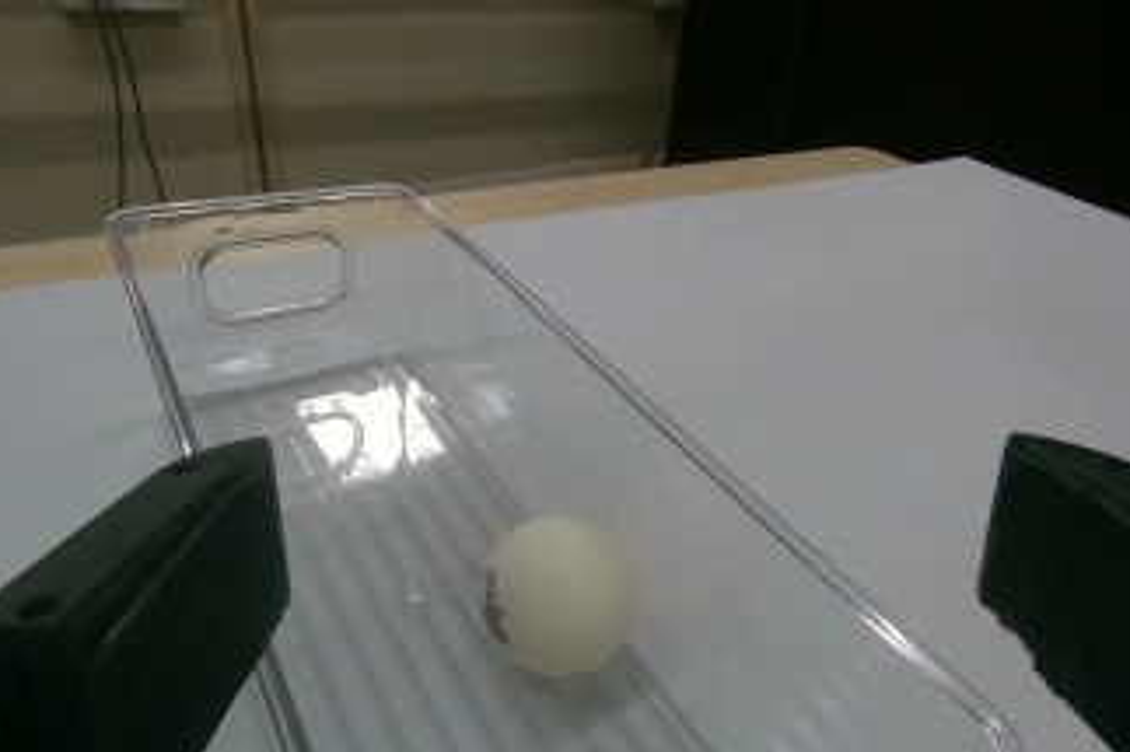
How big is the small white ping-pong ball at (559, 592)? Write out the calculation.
True size: about 3.8 cm
Edges: (559, 515), (559, 673)
Size in the image = 673 - 515 = 158 px
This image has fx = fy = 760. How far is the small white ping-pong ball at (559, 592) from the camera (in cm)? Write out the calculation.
Depth = focal length * true size / size in the image = 760 * 3.8 / 158 = 18.3 cm
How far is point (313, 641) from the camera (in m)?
0.207
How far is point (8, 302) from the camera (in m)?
0.324
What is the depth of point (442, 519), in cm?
24.8
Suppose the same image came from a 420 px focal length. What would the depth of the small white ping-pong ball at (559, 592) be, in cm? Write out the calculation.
Depth = focal length * true size / size in the image = 420 * 3.8 / 158 = 10.1 cm
